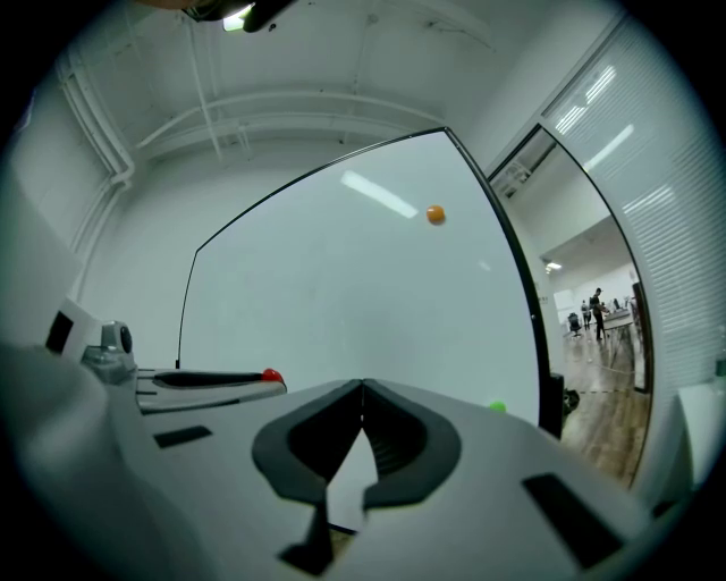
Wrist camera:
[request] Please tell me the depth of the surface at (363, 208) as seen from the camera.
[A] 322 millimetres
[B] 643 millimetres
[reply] A
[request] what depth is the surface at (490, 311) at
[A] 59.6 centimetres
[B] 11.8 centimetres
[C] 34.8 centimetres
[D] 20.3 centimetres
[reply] D
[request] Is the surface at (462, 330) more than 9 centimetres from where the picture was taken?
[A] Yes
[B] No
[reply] A
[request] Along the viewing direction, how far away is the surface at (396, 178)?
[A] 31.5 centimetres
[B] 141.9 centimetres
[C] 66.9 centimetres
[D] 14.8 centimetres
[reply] A
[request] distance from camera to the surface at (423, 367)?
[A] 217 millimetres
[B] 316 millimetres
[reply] A
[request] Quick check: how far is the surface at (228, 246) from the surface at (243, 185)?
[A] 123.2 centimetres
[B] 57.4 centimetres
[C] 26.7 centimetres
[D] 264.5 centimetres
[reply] A
